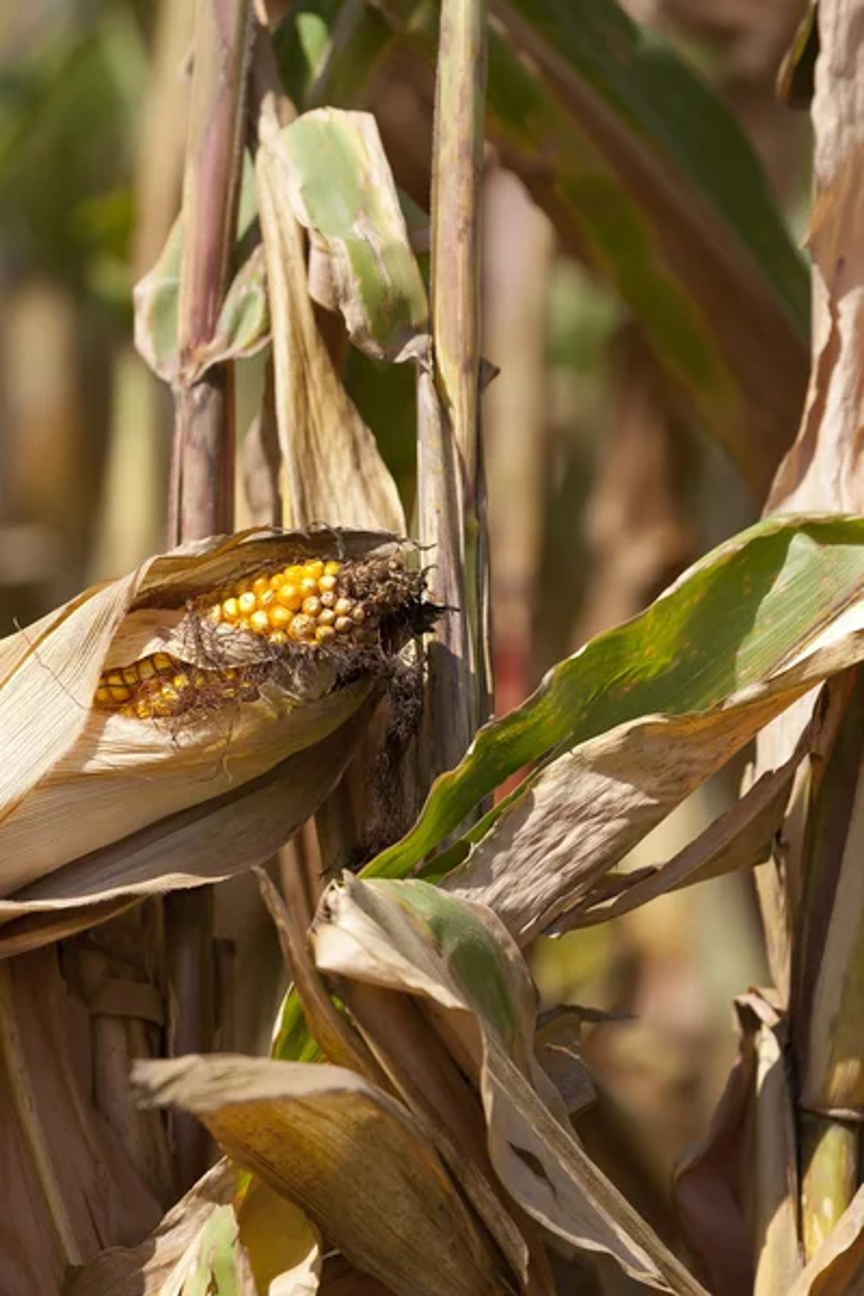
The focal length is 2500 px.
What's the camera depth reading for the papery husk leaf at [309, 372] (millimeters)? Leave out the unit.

816

